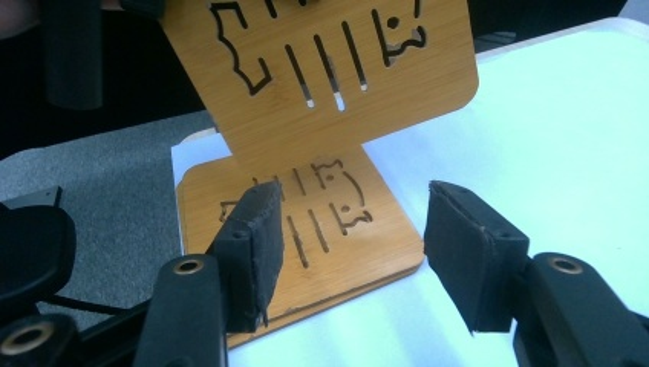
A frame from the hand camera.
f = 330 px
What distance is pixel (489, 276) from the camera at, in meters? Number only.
0.072
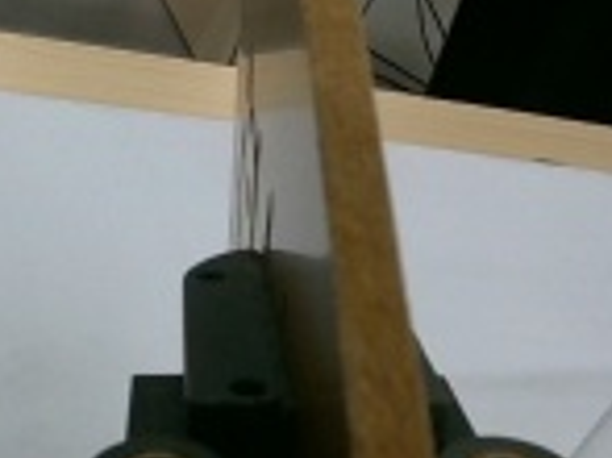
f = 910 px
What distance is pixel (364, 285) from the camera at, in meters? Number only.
0.068
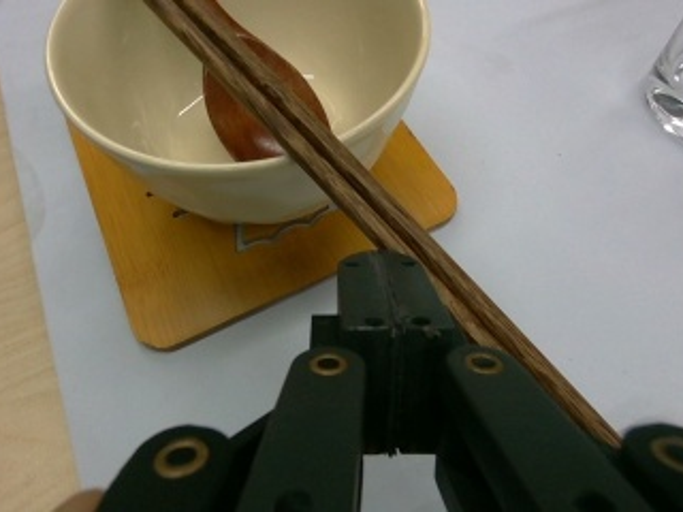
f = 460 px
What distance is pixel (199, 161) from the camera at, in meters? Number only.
0.194
